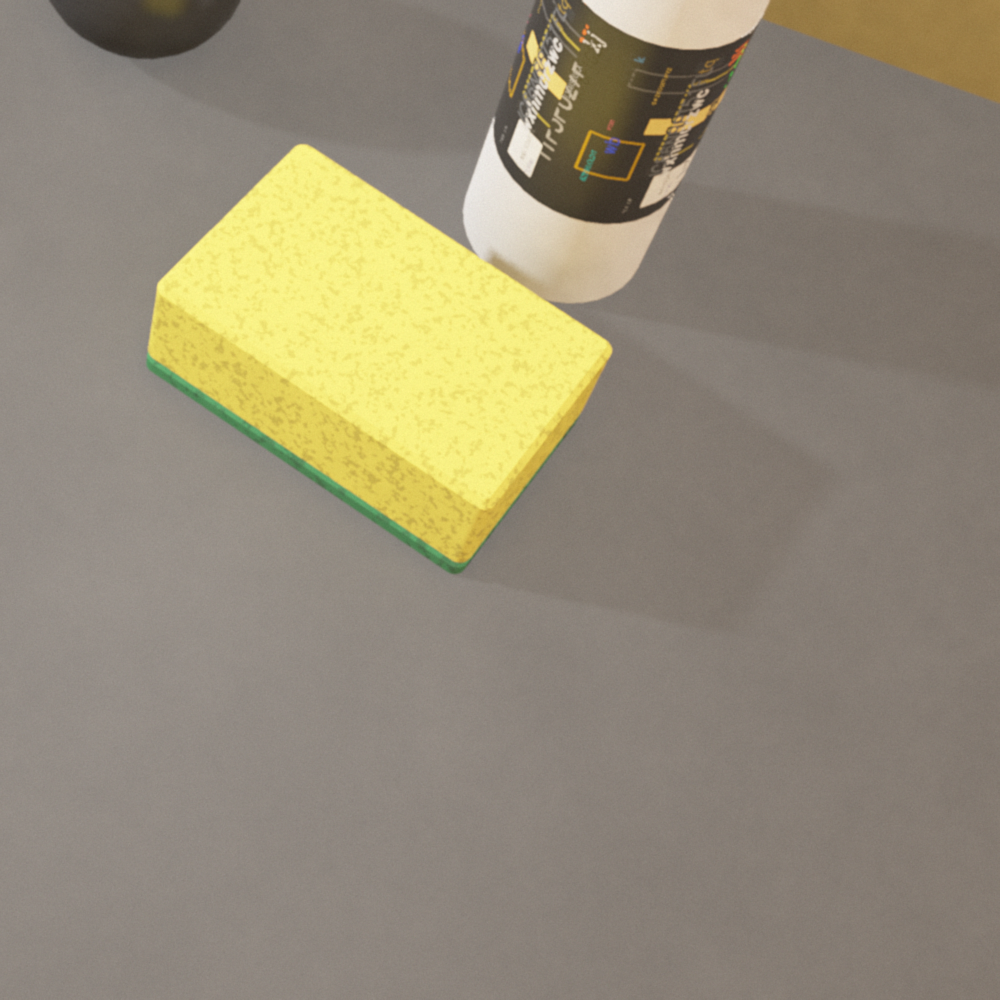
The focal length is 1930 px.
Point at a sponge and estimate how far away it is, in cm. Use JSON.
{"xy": [374, 355], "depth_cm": 53.2}
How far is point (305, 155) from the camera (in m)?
0.563
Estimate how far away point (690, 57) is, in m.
0.518
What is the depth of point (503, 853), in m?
0.510
